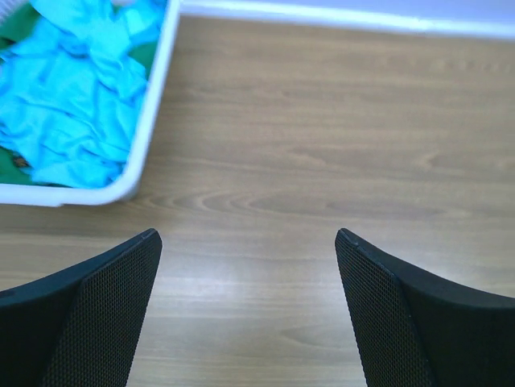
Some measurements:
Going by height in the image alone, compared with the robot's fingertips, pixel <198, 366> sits lower.
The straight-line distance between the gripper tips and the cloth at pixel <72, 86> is 36.5 centimeters.
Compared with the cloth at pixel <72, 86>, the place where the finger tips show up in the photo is lower.
